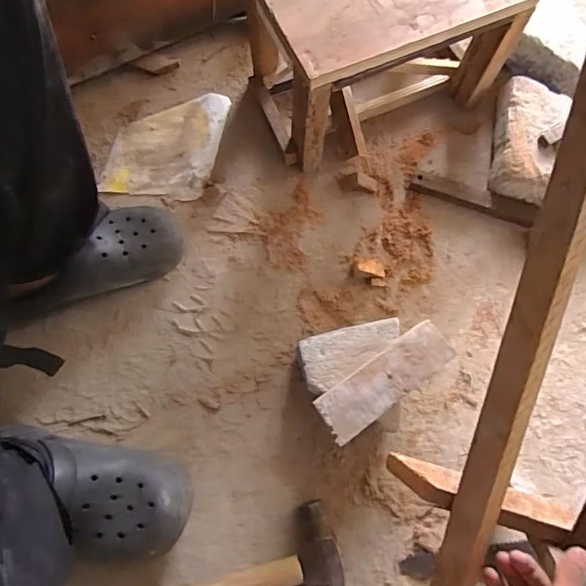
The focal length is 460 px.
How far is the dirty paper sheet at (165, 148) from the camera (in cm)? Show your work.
Opposite edges: (99, 191), (230, 99)
Physical size ≈ 26.6 cm
Apparent size = √((230 − 99)² + (191 − 99)²) = 160 px
Distance from the camera = focal length × physical size ÷ apparent size = 460 × 26.6 ÷ 160 = 76.5 cm
